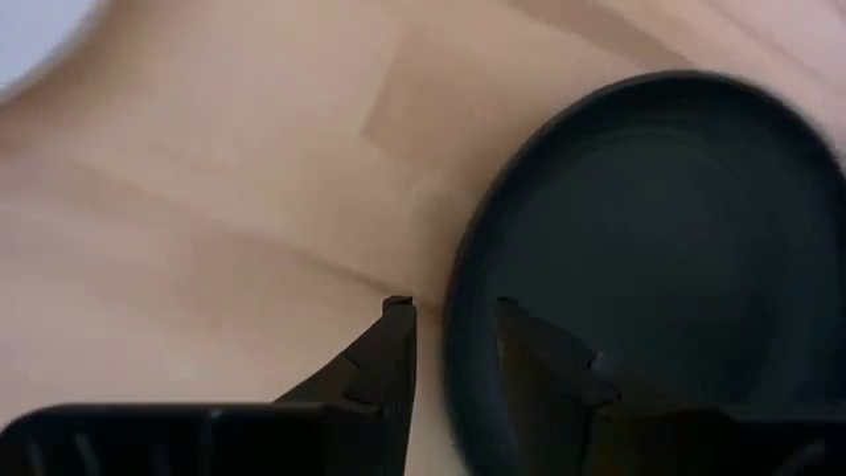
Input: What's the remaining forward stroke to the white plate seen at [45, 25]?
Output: 5.2 cm
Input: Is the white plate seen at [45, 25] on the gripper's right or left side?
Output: left
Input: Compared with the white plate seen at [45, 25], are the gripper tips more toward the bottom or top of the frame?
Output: bottom
